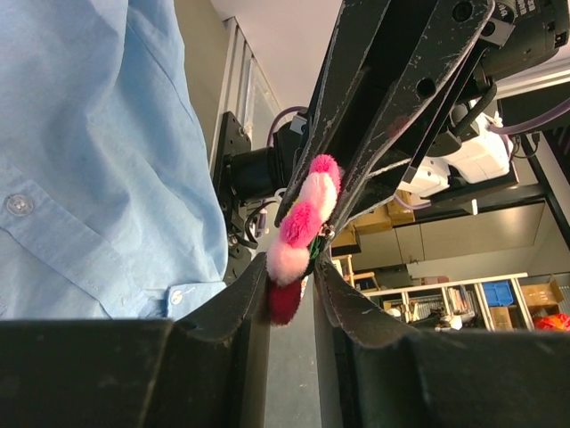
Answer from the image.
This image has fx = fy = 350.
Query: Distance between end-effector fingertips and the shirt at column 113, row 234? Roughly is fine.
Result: 13 centimeters
